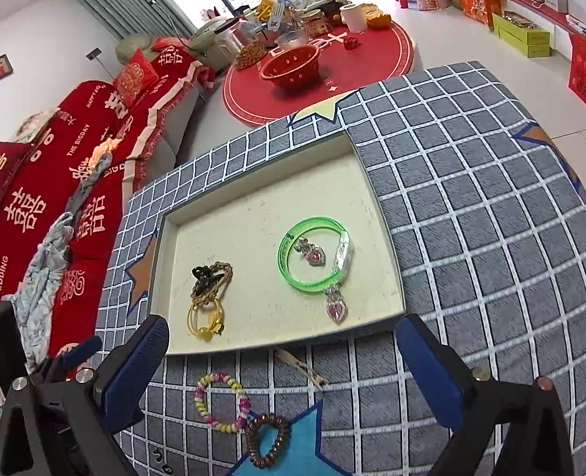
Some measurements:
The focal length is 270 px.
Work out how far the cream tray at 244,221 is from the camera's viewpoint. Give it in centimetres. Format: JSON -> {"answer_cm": 33.3}
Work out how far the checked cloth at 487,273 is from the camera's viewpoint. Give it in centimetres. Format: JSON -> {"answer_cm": 18.6}
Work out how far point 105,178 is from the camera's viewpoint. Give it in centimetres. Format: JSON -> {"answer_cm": 102.7}
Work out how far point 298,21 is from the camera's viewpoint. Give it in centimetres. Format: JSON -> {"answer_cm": 84.2}
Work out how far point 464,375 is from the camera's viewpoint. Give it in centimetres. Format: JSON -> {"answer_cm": 6.4}
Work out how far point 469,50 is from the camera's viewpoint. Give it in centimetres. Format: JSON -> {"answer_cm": 104.0}
